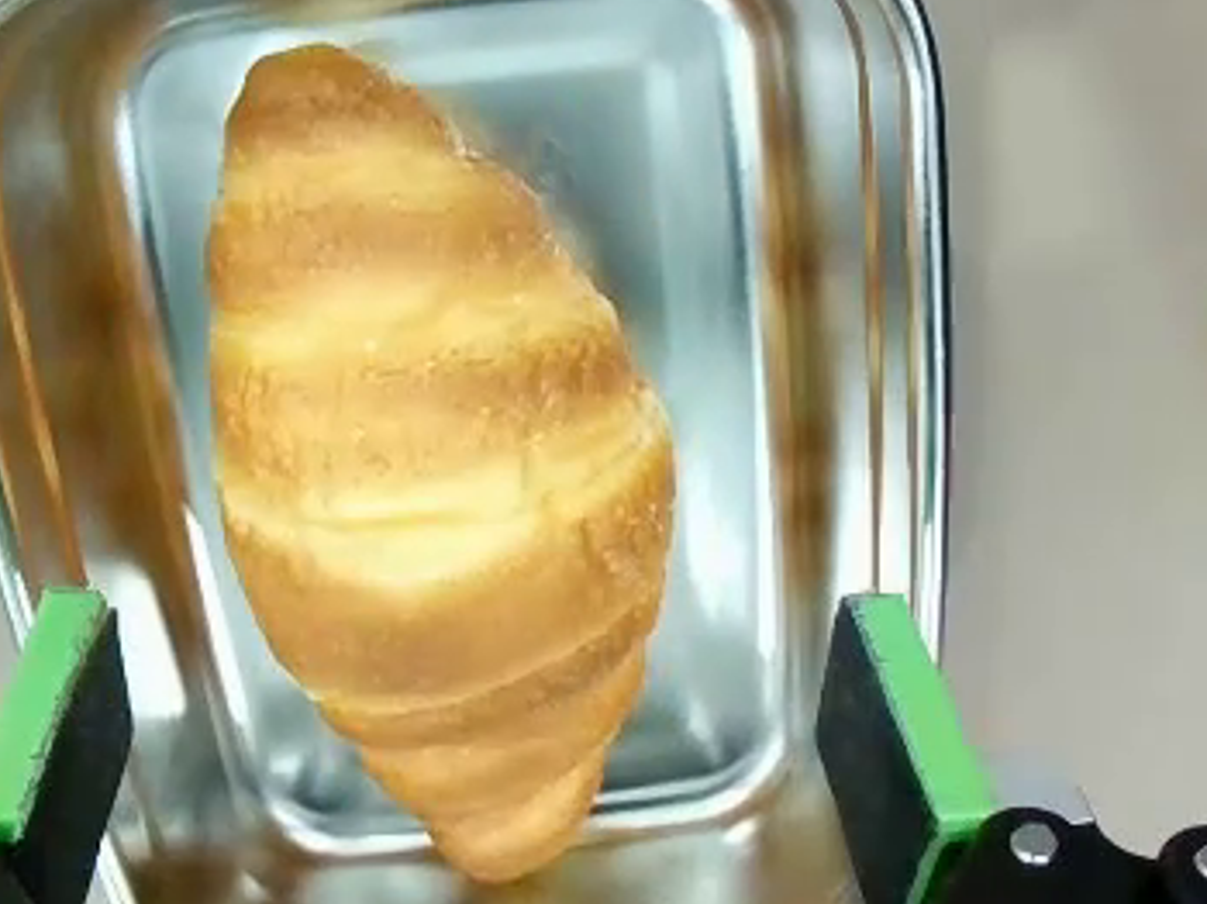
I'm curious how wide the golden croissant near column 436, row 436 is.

about 6.6 centimetres

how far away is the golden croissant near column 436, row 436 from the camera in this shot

about 16.4 centimetres

